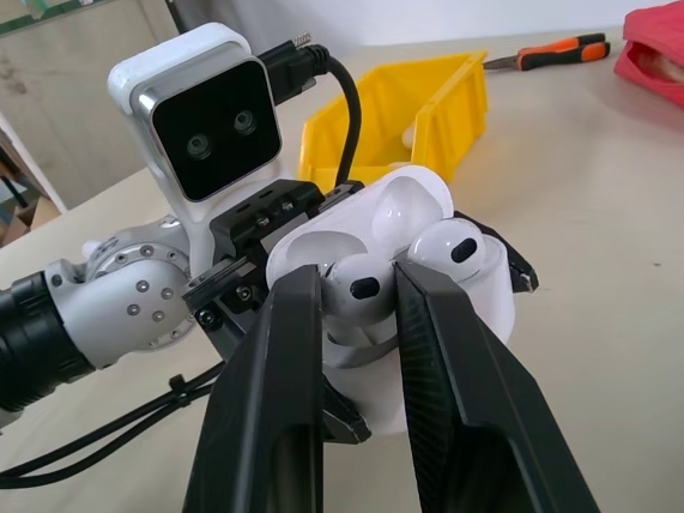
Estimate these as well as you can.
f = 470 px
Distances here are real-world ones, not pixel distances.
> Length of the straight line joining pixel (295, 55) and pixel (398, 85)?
They're about 12.4 inches apart.
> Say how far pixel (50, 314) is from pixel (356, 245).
My estimate is 6.4 inches.
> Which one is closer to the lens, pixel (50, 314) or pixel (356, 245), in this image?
It looks like pixel (356, 245) is nearer.
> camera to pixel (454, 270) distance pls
Roughly 4.3 inches.
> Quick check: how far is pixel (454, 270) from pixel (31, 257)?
The distance is about 24.3 inches.
